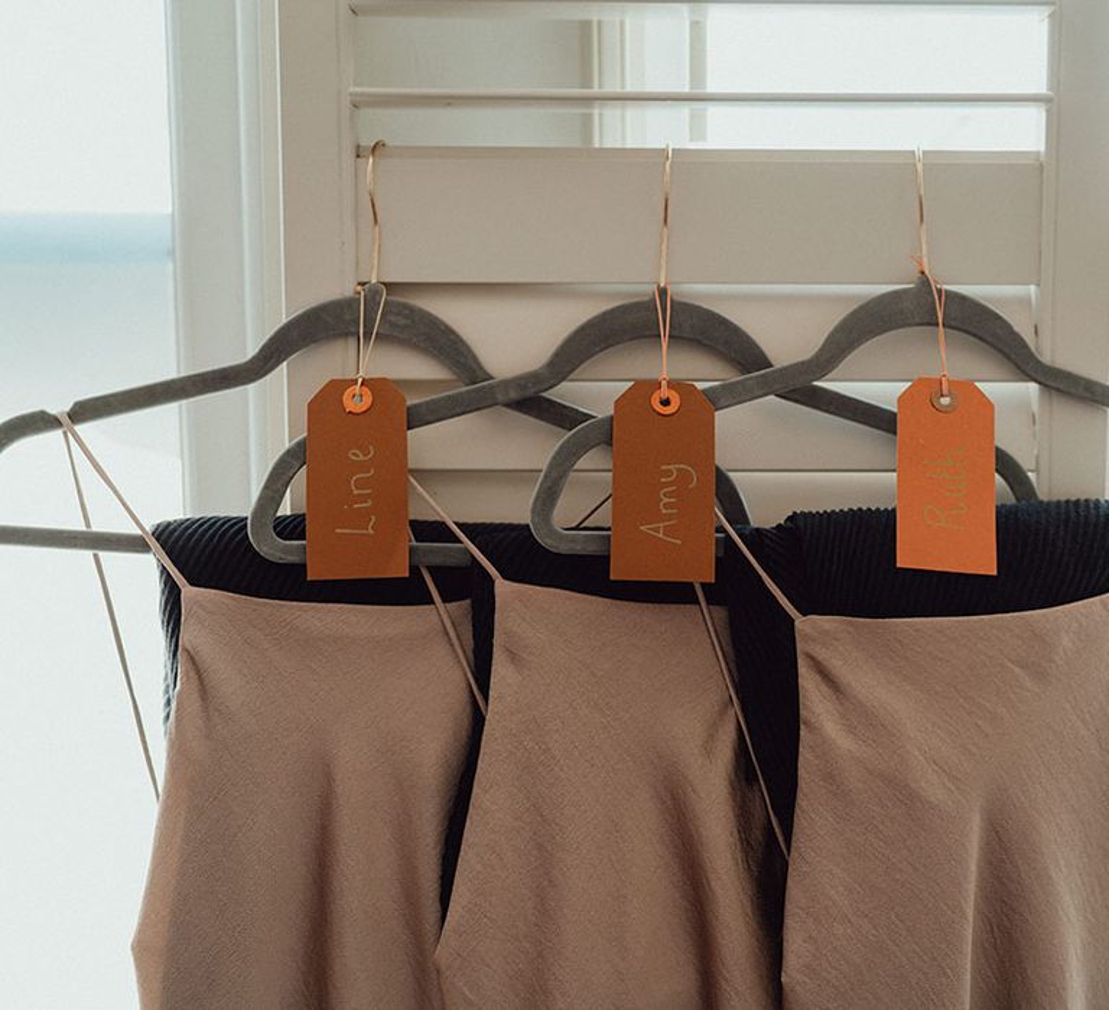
(1) What length does the orange paper tag at pixel 357,481 have? Report lengths in inches. Round it.
Solution: 4 in.
(2) Please work out how wide the orange paper tag at pixel 357,481 is. Report lengths in inches. Round it.
Solution: 2 in.
(3) The grey velvet hanger at pixel 560,368 and the orange paper tag at pixel 357,481: distance? Report lengths in inches. Round it.
Solution: 5 in.
(4) Please estimate the real-world length of the grey velvet hanger at pixel 560,368, taking its longest visible dimension. Report lengths in inches. Round it.
Solution: 17 in.
